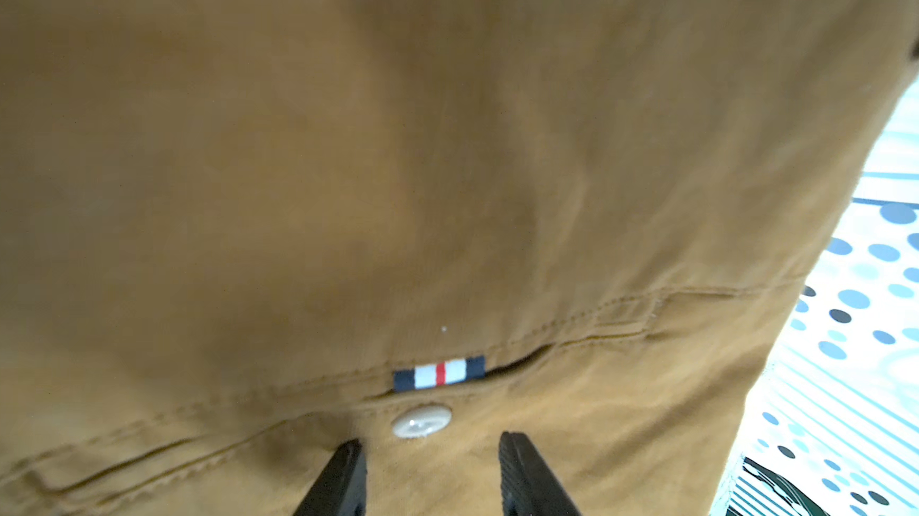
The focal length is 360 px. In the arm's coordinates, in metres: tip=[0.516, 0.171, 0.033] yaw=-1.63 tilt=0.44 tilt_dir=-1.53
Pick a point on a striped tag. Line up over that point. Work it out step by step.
Striped tag: pixel (460, 370)
Going straight down, the gripper lands at: (419, 428)
Error right in the picture ≈ 0.013 m
Error up in the picture ≈ 0.014 m
Picture right, in the arm's axes = (cos(yaw), sin(yaw)) = (cos(-1.63), sin(-1.63)) = (-0.059, -0.998)
Picture up, in the arm's axes = (-sin(yaw), cos(yaw)) = (0.998, -0.059)
Move = error right × picture right + error up × picture up = 0.013 × (-0.059, -0.998) + 0.014 × (0.998, -0.059) = (0.013, -0.014) m
New position = tip + move = (0.516, 0.171) + (0.013, -0.014) = (0.529, 0.157) m
Distance to move = √(0.013² + (-0.014)²) = 0.019 m
Lined up already (within 0.02 m)? 0.019 < 0.02, so yes
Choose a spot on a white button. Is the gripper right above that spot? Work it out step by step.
White button: pixel (425, 420)
Going straight down, the gripper lands at: (419, 428)
Error right in the picture ≈ 0.002 m
Error up in the picture ≈ 0.001 m
Picture right, in the arm's axes = (cos(yaw), sin(yaw)) = (cos(-1.63), sin(-1.63)) = (-0.059, -0.998)
Picture up, in the arm's axes = (-sin(yaw), cos(yaw)) = (0.998, -0.059)
Move = error right × picture right + error up × picture up = 0.002 × (-0.059, -0.998) + 0.001 × (0.998, -0.059) = (0.001, -0.002) m
New position = tip + move = (0.516, 0.171) + (0.001, -0.002) = (0.517, 0.169) m
Distance to move = √(0.001² + (-0.002)²) = 0.002 m
Lined up (within 0.02 m)? 0.002 < 0.02, so yes
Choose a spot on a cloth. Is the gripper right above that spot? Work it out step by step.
Cloth: pixel (294, 165)
Going straight down, the gripper lands at: (419, 428)
Error right in the picture ≈ -0.022 m
Error up in the picture ≈ 0.071 m
Picture right, in the arm's axes = (cos(yaw), sin(yaw)) = (cos(-1.63), sin(-1.63)) = (-0.059, -0.998)
Picture up, in the arm's axes = (-sin(yaw), cos(yaw)) = (0.998, -0.059)
Move = error right × picture right + error up × picture up = -0.022 × (-0.059, -0.998) + 0.071 × (0.998, -0.059) = (0.072, 0.018) m
New position = tip + move = (0.516, 0.171) + (0.072, 0.018) = (0.588, 0.189) m
Distance to move = √(0.072² + 0.018²) = 0.074 m
Lined up (within 0.02 m)? 0.074 ≥ 0.02, so no
